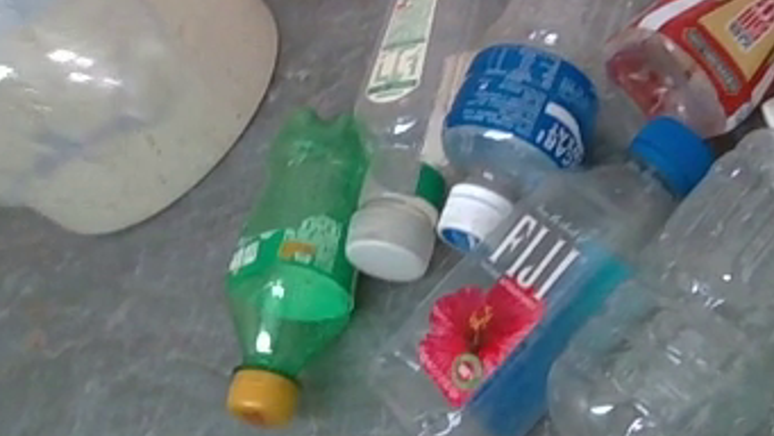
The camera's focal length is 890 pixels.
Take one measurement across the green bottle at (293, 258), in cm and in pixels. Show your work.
Real span: about 15.8 cm
Edge pixels: (280, 423), (305, 110)
Apparent span = sqrt((305 - 280)^2 + (423 - 110)^2) = 314 px
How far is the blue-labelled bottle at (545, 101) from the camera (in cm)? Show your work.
Real span: about 6.0 cm
Edge pixels: (470, 68), (593, 122)
Apparent span = sqrt((593 - 470)^2 + (122 - 68)^2) = 134 px
Depth = focal length * real span / apparent span = 890 * 6.0 / 134 = 39.9 cm
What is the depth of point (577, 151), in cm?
39.1
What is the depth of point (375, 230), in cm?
40.6
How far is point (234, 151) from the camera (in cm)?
58.2
